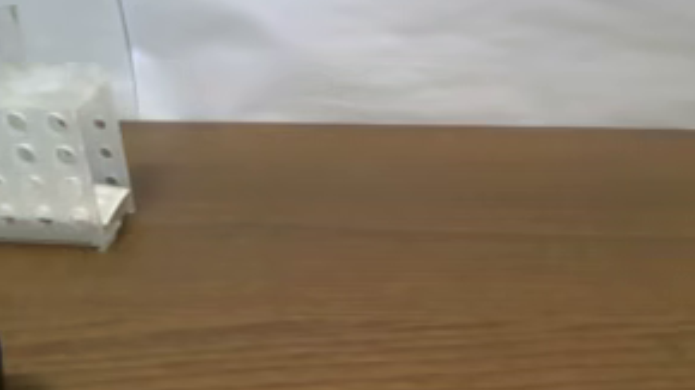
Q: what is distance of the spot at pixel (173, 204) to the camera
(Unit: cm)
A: The depth is 53.3cm.
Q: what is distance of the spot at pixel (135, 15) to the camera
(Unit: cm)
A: The depth is 61.9cm.
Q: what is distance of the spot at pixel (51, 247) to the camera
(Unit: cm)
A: The depth is 49.1cm.
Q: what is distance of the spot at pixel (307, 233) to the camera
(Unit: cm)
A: The depth is 49.6cm.
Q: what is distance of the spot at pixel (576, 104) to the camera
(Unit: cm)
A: The depth is 62.2cm.
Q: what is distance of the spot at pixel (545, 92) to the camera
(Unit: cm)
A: The depth is 62.0cm.
